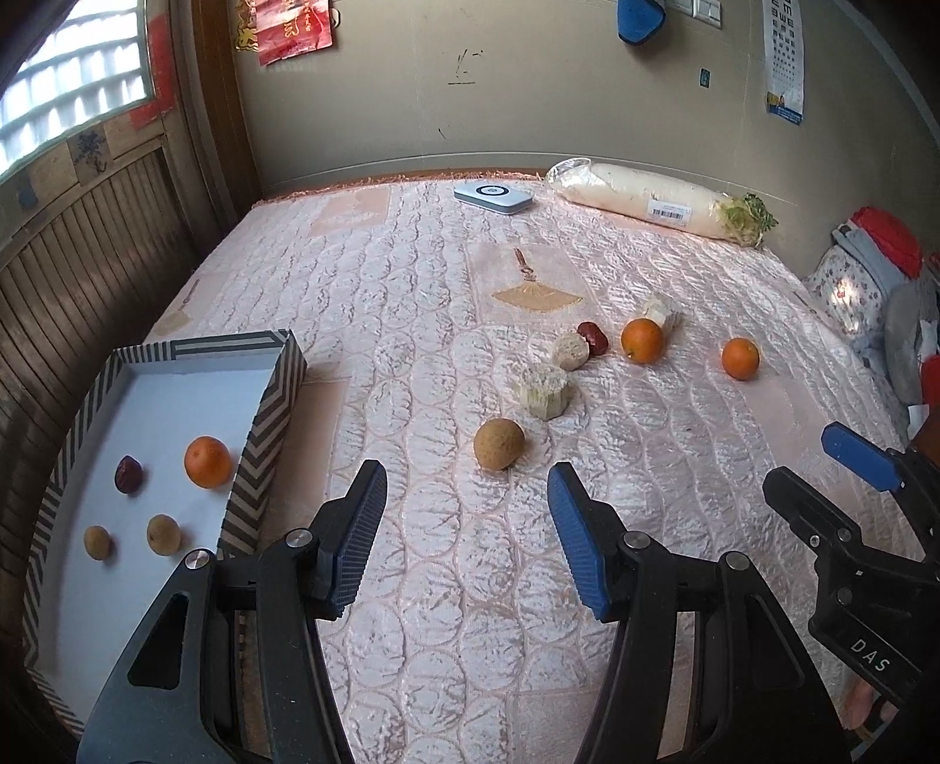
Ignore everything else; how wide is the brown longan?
29 mm.

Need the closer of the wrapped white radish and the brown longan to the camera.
The brown longan.

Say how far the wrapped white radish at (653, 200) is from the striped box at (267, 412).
460 mm.

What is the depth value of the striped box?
185 mm.

